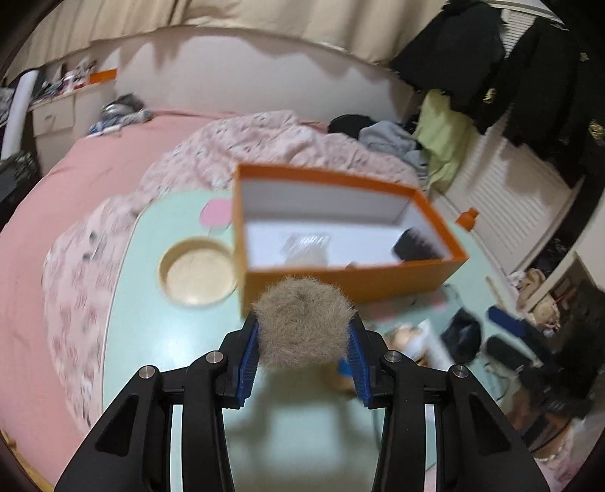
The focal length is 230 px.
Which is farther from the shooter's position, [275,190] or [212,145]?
[212,145]

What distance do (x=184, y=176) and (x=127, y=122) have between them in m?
0.777

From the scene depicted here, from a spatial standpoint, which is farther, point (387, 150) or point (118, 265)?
point (387, 150)

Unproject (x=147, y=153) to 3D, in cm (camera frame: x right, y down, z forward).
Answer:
(-59.4, -39.0, 69.5)

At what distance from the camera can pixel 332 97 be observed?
1.144 m

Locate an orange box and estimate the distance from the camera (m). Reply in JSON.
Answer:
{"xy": [340, 280], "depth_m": 0.156}

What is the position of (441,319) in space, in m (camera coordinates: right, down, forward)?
(0.163, 0.077, 0.229)

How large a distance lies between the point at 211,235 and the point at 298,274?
0.127 m

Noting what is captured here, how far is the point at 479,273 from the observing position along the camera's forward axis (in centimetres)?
32.5

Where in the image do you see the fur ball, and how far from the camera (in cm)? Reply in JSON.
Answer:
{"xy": [303, 326], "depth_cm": 9.4}

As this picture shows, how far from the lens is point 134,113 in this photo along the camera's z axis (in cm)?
85.0

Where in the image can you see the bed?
(95, 197)

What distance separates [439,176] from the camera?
940 millimetres

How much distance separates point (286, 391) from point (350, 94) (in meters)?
1.475

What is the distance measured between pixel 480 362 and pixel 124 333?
367 millimetres

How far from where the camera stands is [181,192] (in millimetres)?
249

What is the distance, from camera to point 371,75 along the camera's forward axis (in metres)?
1.040

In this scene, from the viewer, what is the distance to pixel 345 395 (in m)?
0.152

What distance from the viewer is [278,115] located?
3.267ft

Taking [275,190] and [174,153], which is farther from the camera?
[174,153]
